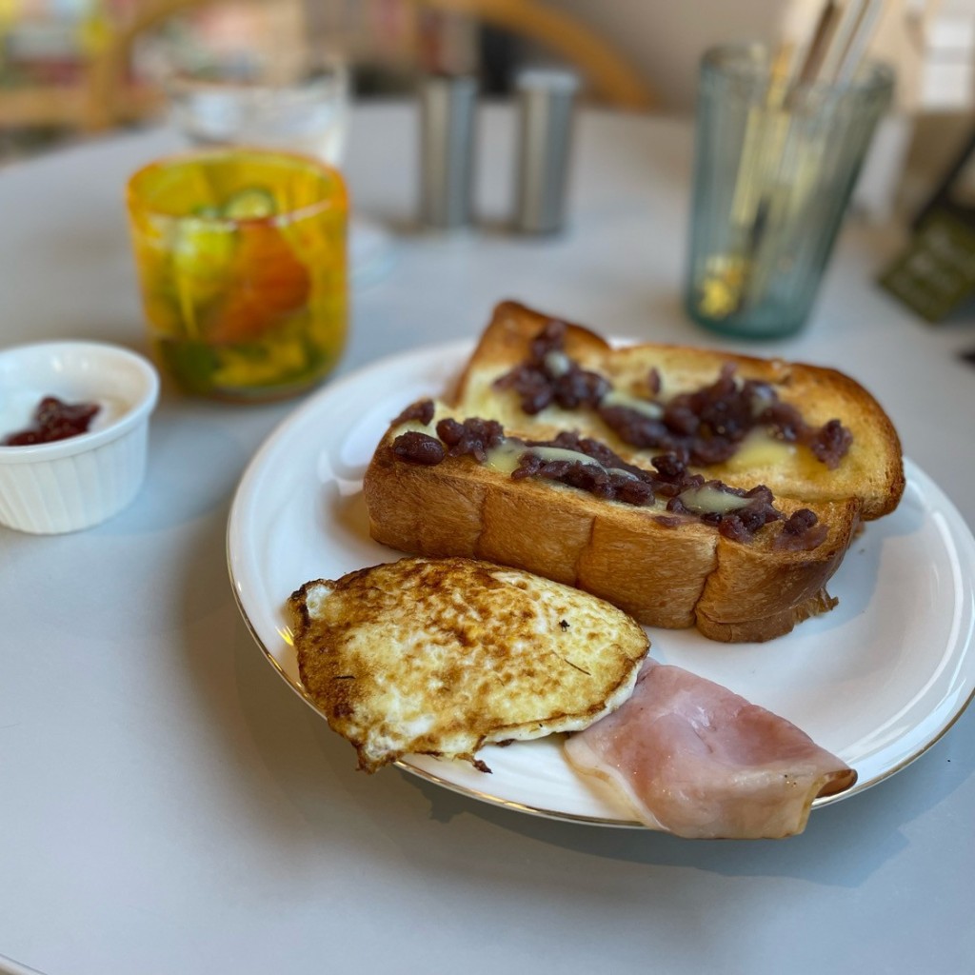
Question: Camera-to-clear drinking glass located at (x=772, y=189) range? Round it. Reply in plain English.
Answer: Roughly 53 cm from the viewpoint.

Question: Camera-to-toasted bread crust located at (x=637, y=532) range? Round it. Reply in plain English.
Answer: Roughly 39 cm from the viewpoint.

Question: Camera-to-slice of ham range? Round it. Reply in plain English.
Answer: Roughly 35 cm from the viewpoint.

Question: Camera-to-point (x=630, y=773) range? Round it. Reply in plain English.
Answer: Roughly 34 cm from the viewpoint.

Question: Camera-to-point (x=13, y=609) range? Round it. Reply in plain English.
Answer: Roughly 41 cm from the viewpoint.

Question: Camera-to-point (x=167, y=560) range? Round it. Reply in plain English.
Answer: Roughly 43 cm from the viewpoint.

